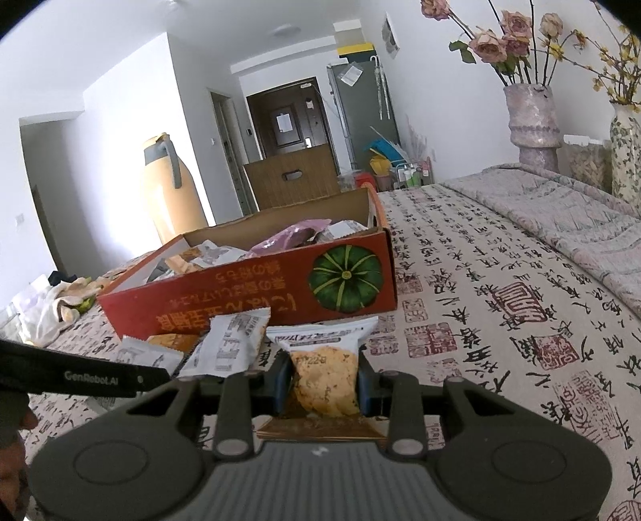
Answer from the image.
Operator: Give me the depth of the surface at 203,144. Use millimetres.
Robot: Looks like 2756 millimetres.
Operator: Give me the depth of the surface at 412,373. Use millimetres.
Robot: Looks like 179 millimetres.
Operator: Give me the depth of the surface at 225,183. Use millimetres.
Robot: Looks like 3244 millimetres.
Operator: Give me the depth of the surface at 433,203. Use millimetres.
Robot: Looks like 534 millimetres.
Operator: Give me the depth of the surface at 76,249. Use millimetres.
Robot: Looks like 3069 millimetres.
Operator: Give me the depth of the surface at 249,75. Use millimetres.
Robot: Looks like 3901 millimetres.
